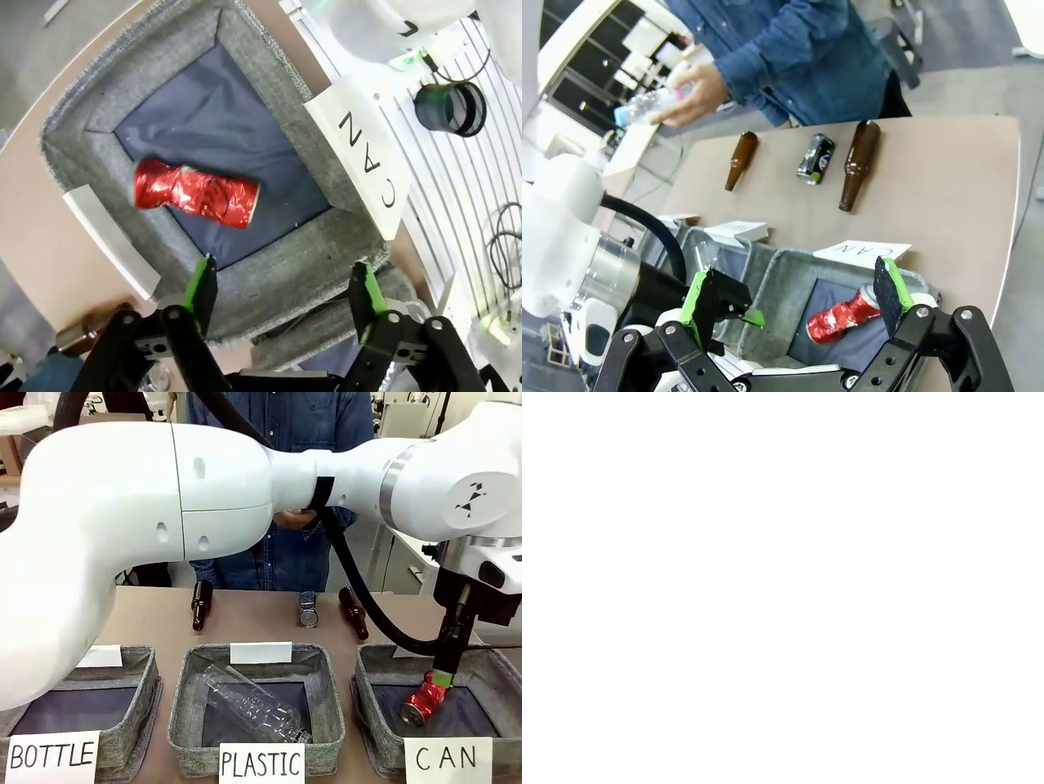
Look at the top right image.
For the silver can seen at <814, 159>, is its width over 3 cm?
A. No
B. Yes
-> B
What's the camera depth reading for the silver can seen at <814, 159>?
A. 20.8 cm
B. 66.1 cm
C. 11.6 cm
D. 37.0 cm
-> B
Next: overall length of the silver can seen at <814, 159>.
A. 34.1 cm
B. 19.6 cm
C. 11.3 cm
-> C
